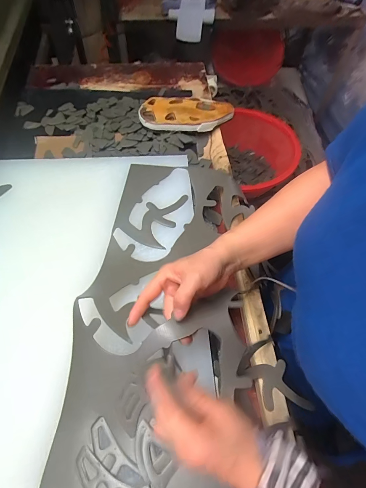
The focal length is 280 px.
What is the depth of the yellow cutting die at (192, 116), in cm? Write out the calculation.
Endpoints: (138, 113), (233, 116)
Actual span ≈ 22.1 cm
Apparent span = sqrt((233 - 138)^2 + (116 - 113)^2) = 95 px
Distance = focal length * actual span / apparent span = 280 * 22.1 / 95 = 65.1 cm
